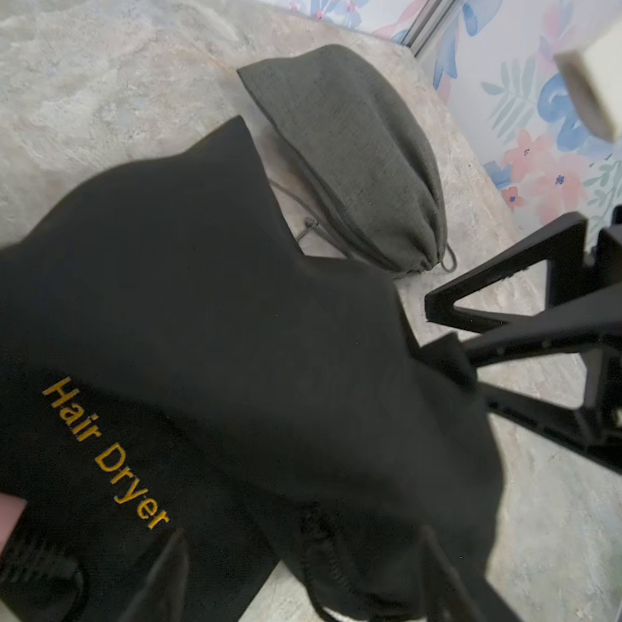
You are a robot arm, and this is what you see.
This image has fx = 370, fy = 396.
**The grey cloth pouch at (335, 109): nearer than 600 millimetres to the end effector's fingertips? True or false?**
true

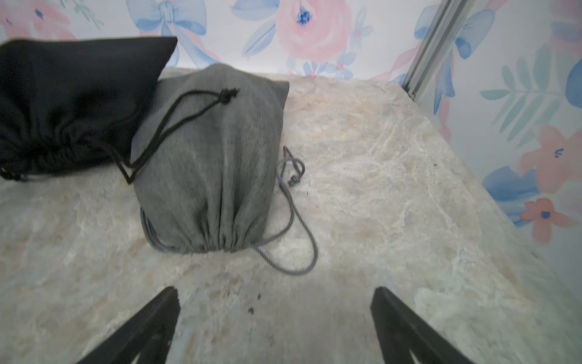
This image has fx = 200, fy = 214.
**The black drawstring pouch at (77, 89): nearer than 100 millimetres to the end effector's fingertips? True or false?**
false

